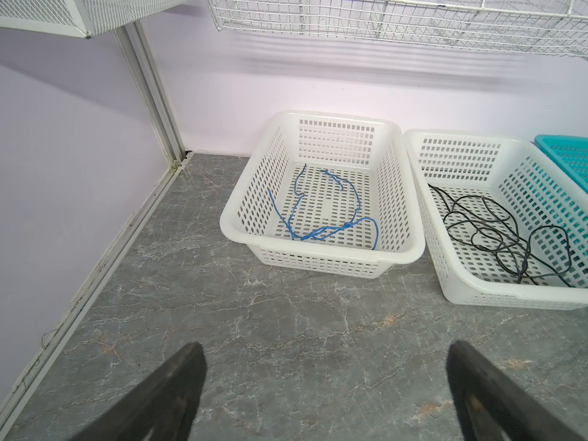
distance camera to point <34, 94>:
36.0 centimeters
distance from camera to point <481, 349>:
30.8 centimeters
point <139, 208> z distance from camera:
56.1 centimeters
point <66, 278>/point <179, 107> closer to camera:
point <66, 278>
